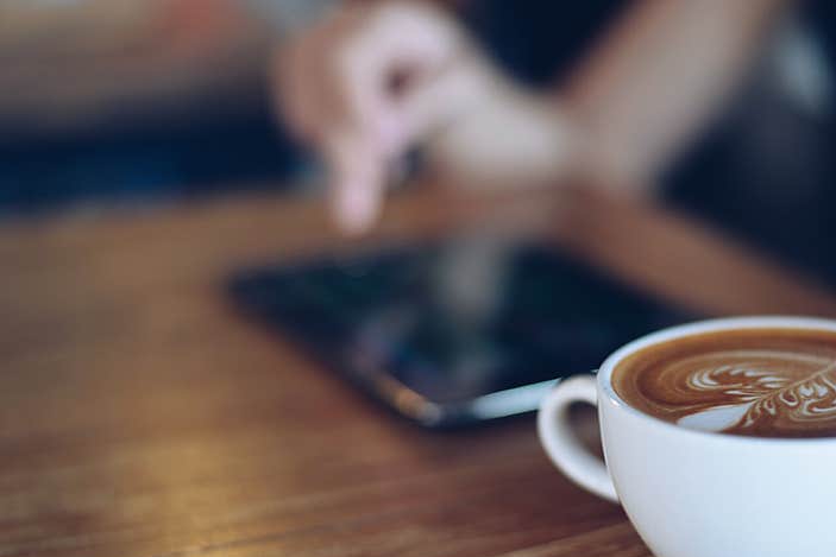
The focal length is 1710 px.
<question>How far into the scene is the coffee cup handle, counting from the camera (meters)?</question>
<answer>~0.510 metres</answer>
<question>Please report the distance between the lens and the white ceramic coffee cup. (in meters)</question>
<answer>~0.430 metres</answer>
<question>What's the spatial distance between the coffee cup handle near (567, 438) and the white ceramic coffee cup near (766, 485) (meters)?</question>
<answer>~0.093 metres</answer>
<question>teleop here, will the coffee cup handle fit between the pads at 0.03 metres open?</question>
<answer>yep</answer>
